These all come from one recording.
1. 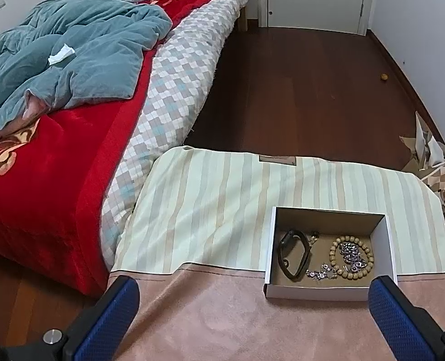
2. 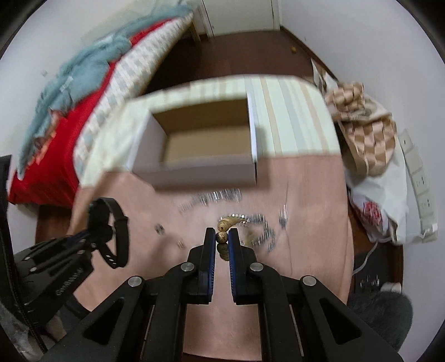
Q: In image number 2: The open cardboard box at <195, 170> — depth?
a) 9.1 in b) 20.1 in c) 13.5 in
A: a
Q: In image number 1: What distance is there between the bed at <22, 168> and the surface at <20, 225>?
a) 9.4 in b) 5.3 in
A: b
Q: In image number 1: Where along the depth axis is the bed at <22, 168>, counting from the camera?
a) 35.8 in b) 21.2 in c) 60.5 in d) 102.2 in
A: b
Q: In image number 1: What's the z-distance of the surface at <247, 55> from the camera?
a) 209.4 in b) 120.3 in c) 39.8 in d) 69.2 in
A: d
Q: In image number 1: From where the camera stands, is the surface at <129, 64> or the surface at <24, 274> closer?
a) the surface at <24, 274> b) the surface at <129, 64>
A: b
